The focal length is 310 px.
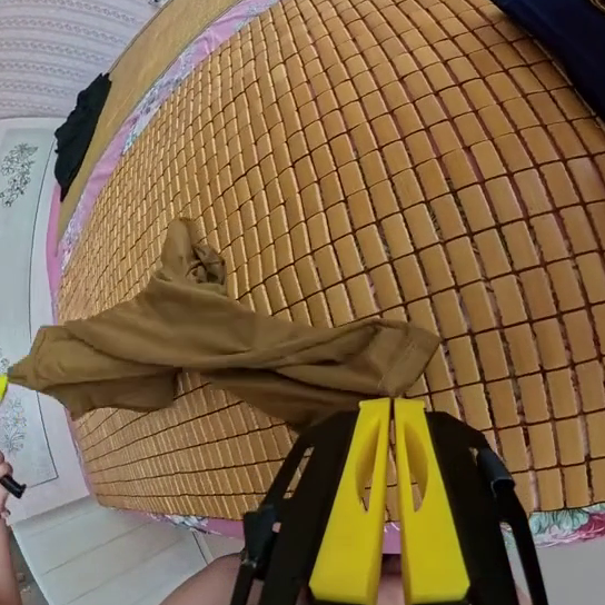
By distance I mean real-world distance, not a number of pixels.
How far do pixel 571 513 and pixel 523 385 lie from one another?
0.12m

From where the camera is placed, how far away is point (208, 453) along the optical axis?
42.3 cm

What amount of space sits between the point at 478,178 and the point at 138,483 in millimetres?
820

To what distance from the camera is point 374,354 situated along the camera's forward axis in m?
0.26

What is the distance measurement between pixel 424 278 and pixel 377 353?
7.5 cm

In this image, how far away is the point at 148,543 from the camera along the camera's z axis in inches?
45.40

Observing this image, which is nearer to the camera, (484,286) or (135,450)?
(484,286)

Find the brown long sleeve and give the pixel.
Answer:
(220,357)

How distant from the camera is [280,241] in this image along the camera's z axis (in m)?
0.35

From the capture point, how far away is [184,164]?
512 mm

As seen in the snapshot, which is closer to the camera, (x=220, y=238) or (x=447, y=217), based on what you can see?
(x=447, y=217)

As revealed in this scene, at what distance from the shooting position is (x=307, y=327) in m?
0.32

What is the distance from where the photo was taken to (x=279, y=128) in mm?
379

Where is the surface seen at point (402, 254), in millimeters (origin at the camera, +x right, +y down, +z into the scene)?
(83, -44, 264)

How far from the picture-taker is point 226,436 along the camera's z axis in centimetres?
39.7

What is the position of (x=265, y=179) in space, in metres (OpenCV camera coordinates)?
(-0.049, -0.149, 0.381)

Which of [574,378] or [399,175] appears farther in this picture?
[399,175]

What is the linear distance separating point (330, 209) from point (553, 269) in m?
0.21
